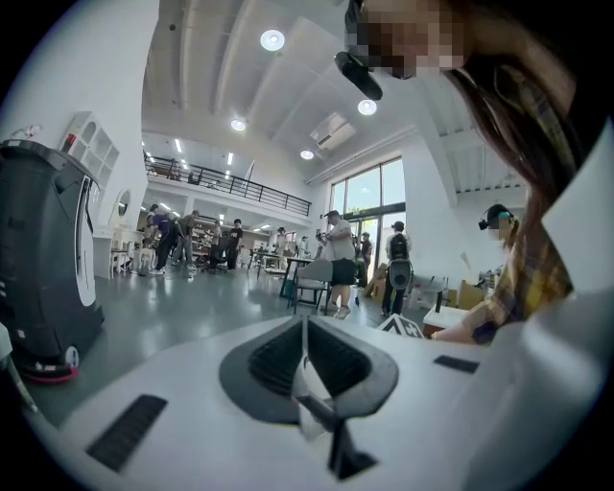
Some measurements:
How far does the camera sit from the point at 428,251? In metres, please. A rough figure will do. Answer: 2.9 m
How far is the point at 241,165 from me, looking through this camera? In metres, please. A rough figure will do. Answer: 6.4 m
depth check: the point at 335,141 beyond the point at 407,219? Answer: yep
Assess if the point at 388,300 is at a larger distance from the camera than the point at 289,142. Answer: nope
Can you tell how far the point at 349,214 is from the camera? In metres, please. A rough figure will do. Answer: 5.7 m
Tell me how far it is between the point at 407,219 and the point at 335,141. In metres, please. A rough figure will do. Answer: 4.0 m
